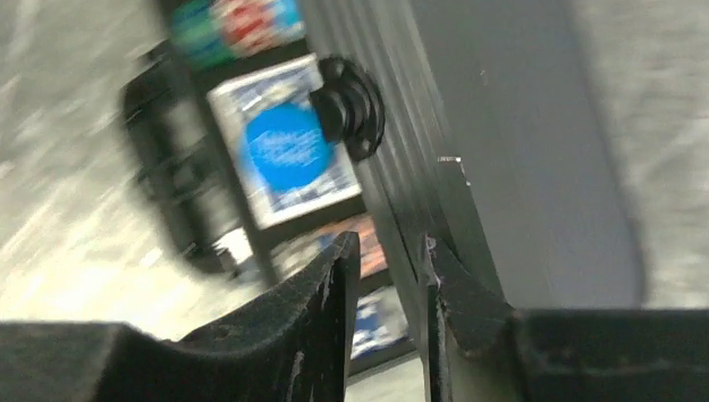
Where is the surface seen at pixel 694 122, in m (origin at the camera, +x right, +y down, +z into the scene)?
(0.288, -0.067, 0.384)

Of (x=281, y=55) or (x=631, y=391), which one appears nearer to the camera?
(x=631, y=391)

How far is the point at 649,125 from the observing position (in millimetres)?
382

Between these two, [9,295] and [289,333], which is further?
[9,295]

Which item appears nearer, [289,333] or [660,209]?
[289,333]

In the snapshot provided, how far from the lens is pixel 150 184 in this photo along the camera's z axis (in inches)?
13.53

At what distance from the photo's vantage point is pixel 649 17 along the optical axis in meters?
0.370

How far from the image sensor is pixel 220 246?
0.328m

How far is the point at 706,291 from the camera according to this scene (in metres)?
0.404

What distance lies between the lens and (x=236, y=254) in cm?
32.4

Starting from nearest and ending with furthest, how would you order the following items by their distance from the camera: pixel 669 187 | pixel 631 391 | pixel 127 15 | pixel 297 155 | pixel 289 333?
pixel 631 391 < pixel 289 333 < pixel 297 155 < pixel 127 15 < pixel 669 187

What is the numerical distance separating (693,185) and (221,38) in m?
0.389

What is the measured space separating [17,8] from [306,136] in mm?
221

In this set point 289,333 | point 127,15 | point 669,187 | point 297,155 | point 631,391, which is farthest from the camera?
point 669,187

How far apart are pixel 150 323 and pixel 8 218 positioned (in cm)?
11.7

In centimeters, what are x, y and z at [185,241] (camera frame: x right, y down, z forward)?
(-11.3, 2.7, 34.9)

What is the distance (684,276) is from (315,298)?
42.5 cm

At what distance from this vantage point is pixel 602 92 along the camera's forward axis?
1.234 ft

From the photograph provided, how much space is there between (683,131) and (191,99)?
0.383 m

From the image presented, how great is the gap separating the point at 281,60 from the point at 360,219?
0.109 meters

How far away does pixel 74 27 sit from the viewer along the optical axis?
348 millimetres

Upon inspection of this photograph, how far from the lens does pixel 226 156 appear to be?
311 millimetres

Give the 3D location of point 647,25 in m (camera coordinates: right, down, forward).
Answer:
(0.239, -0.143, 0.371)
